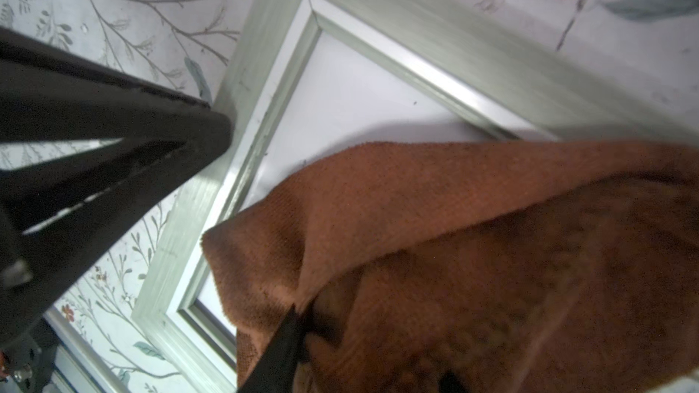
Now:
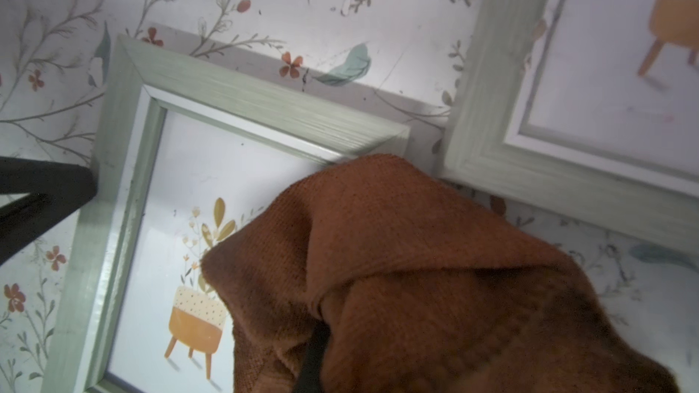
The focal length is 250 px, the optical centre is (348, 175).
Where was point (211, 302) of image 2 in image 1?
hidden
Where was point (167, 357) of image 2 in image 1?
hidden
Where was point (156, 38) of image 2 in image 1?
out of view
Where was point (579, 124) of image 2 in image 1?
out of view
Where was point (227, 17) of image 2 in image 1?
out of view
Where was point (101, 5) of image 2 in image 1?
out of view
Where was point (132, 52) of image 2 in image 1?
out of view
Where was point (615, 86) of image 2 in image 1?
out of view
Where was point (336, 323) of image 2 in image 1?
on the gripper
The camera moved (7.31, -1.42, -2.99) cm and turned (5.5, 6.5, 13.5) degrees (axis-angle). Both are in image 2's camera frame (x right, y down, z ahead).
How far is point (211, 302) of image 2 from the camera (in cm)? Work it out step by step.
In image 1: hidden, so can't triangulate
Estimated depth ~ 13.5 cm
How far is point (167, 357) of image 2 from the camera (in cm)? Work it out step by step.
In image 1: hidden, so can't triangulate
Estimated depth ~ 14.2 cm
